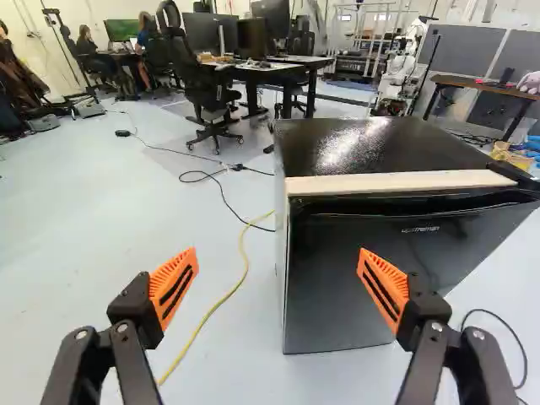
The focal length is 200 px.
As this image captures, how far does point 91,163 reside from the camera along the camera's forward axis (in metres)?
2.10

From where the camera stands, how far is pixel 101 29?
12.225 feet

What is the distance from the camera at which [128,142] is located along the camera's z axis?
2519 mm

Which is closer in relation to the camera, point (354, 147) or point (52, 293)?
point (354, 147)

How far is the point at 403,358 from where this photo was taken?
80.2cm

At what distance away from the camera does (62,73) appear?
13.371ft

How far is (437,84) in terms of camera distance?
7.841ft

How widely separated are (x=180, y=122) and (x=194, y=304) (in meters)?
2.94

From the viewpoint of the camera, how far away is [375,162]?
16.18 inches

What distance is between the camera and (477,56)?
2256mm

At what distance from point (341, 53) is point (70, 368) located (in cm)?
632.0

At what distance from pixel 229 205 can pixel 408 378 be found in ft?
4.97

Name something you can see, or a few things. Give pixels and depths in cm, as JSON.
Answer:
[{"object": "pale strip", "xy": [396, 182], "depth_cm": 35.5}]

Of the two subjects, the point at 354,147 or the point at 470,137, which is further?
the point at 470,137

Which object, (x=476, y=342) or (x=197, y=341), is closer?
(x=476, y=342)

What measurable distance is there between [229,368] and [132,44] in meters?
4.79

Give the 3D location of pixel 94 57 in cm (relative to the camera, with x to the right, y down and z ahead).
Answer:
(-389.0, -322.5, 414.1)

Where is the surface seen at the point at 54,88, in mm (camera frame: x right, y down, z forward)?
(-4613, -2506, 3977)
